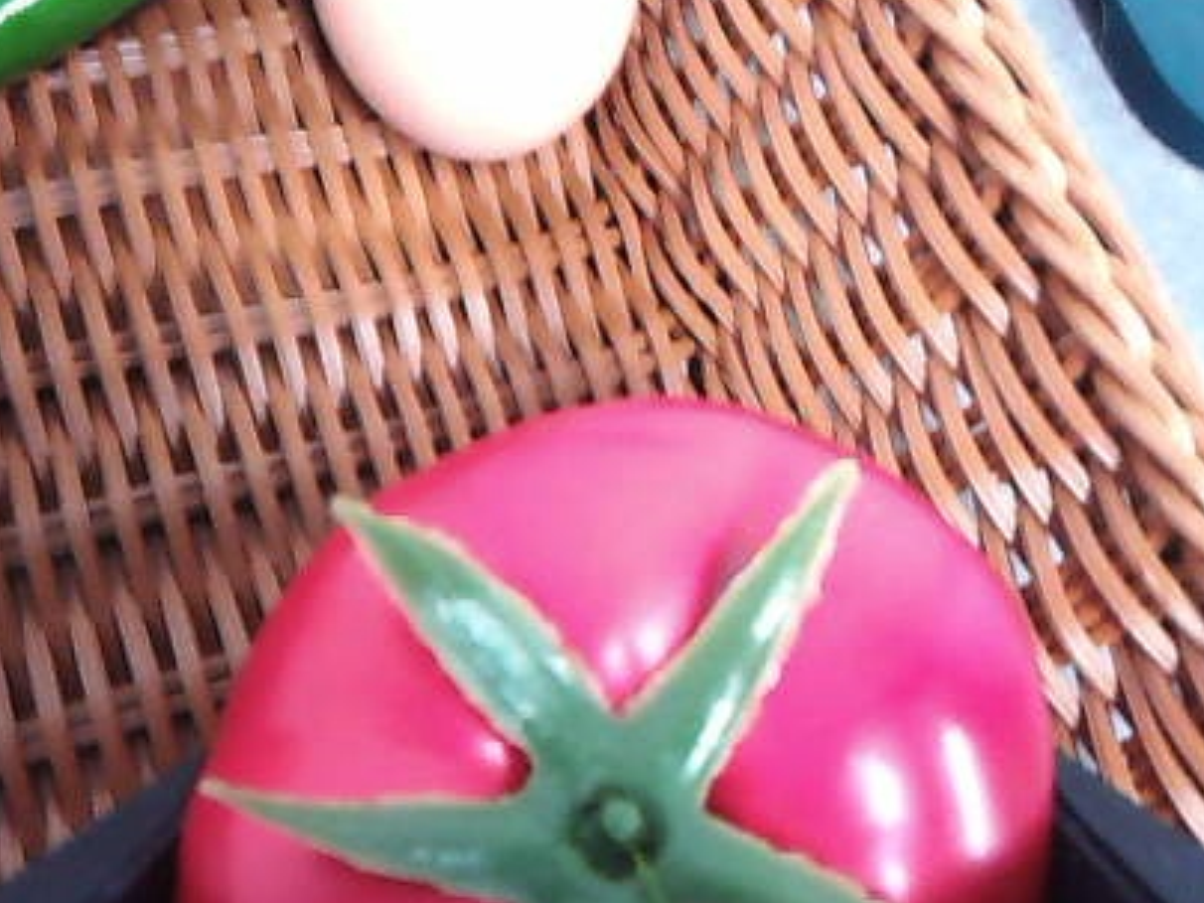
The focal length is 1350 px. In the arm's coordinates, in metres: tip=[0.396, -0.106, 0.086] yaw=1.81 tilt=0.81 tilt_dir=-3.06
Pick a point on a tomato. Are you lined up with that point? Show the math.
Tomato: at (630, 785)
Where the gripper would land, going straight down: (633, 782)
Error right in the picture: about -0.006 m
Error up in the picture: about -0.008 m
Picture right, in the arm's axes = (cos(yaw), sin(yaw)) = (cos(1.81), sin(1.81)) = (-0.237, 0.972)
Picture up, in the arm's axes = (-sin(yaw), cos(yaw)) = (-0.972, -0.237)
Move = error right * picture right + error up * picture up = -0.006 * (-0.237, 0.972) + (-0.008) * (-0.972, -0.237) = (0.009, -0.004) m
Goal = tip + move = (0.396, -0.106) + (0.009, -0.004) = (0.405, -0.110) m
Length of the move = sqrt(0.009^2 + (-0.004)^2) = 0.010 m
Lined up (within 0.02 m)? 0.010 < 0.02, so yes
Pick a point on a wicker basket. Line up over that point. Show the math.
Wicker basket: at (7, 517)
Where the gripper would land, going straight down: (633, 782)
Error right in the picture: about -0.071 m
Error up in the picture: about 0.041 m
Picture right, in the arm's axes = (cos(yaw), sin(yaw)) = (cos(1.81), sin(1.81)) = (-0.237, 0.972)
Picture up, in the arm's axes = (-sin(yaw), cos(yaw)) = (-0.972, -0.237)
Move = error right * picture right + error up * picture up = -0.071 * (-0.237, 0.972) + 0.041 * (-0.972, -0.237) = (-0.023, -0.079) m
Goal = tip + move = (0.396, -0.106) + (-0.023, -0.079) = (0.373, -0.185) m
Length of the move = sqrt((-0.023)^2 + (-0.079)^2) = 0.082 m
Lined up to begin with (within 0.02 m)? 0.082 >= 0.02, so no
